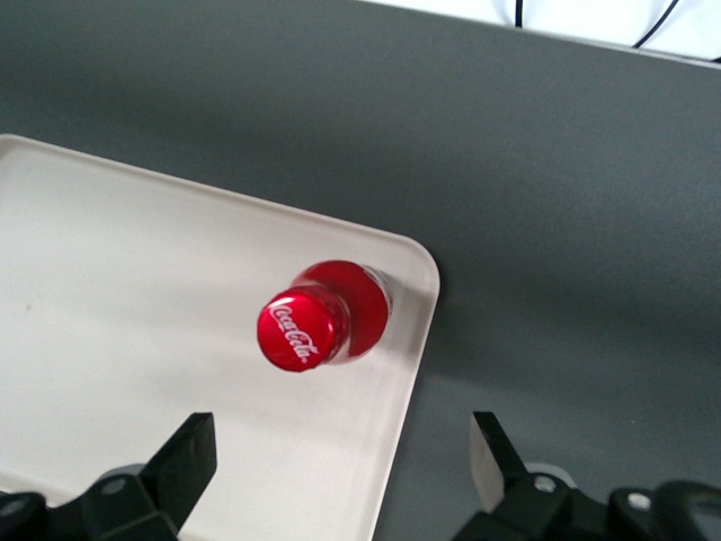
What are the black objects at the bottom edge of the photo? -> They look like the two fingers of a gripper.
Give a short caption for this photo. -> Robot gripper above a tabletop scene
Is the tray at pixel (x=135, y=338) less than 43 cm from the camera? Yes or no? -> yes
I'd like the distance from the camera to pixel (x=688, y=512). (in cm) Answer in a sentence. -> The camera is 8.5 cm from pixel (x=688, y=512).
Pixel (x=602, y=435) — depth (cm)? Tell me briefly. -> Roughly 31.1 cm.
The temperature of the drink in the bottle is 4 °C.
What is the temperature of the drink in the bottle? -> 4 °C
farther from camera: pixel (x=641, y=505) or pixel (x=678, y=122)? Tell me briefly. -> Pixel (x=678, y=122), by depth.
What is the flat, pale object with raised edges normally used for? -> Carrying or holding items
